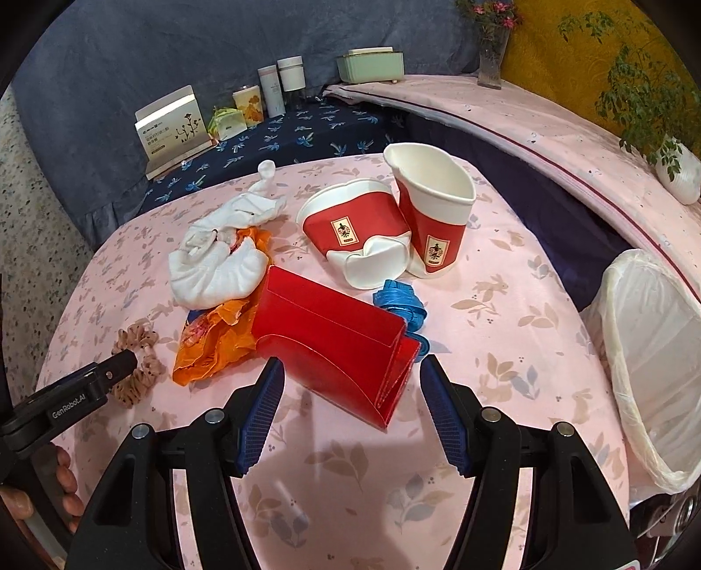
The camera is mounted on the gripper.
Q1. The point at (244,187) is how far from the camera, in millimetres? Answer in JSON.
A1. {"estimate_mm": 334}

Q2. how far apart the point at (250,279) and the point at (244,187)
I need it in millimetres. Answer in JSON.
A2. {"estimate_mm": 229}

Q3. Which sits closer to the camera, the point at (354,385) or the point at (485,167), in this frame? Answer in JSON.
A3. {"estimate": "point at (354,385)"}

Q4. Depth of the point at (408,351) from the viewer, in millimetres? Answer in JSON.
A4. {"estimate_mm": 143}

